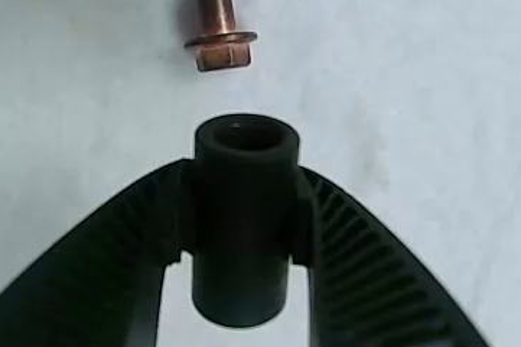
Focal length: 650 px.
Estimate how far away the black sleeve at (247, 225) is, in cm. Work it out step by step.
Real size ≈ 4.4 cm
Edge pixels: (247, 114), (247, 327)
Size in pixels = 327 − 114 = 213 px
Depth = focal length × real size / size in pixels = 650 × 4.4 / 213 = 13.4 cm
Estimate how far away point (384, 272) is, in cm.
10.2
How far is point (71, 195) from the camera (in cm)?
19.2
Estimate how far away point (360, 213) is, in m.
0.120
